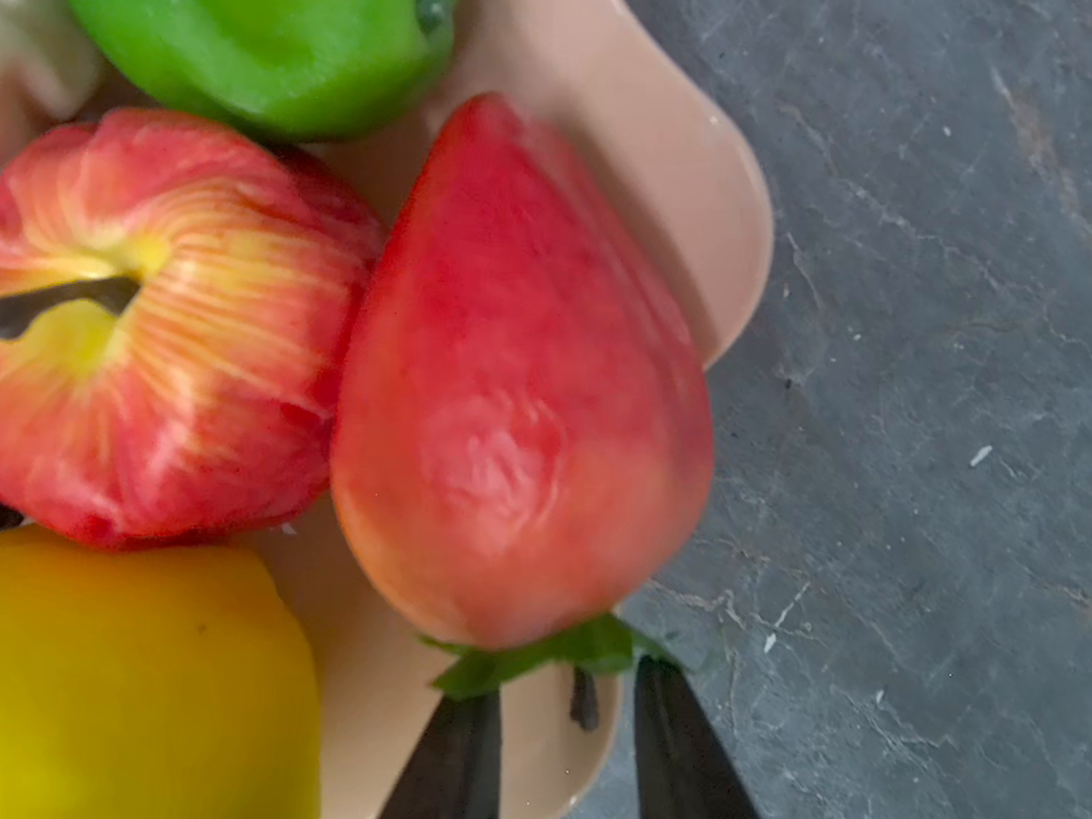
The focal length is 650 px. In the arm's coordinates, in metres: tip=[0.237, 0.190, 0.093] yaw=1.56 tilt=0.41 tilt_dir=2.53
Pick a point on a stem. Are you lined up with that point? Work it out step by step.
Stem: pixel (6, 314)
Where the gripper would land: (480, 474)
Gap right in the image ≈ -0.071 m
Gap up in the image ≈ 0.051 m
Image right, in the arm's axes = (cos(yaw), sin(yaw)) = (cos(1.56), sin(1.56)) = (0.011, 1.000)
Image up, in the arm's axes = (-sin(yaw), cos(yaw)) = (-1.000, 0.011)
Move = gap right × image right + gap up × image up = -0.071 × (0.011, 1.000) + 0.051 × (-1.000, 0.011) = (-0.052, -0.070) m
New position = tip + move = (0.237, 0.190) + (-0.052, -0.070) = (0.185, 0.120) m
Distance to move = √((-0.052)² + (-0.070)²) = 0.087 m
Lined up (within 0.02 m)? 0.087 ≥ 0.02, so no
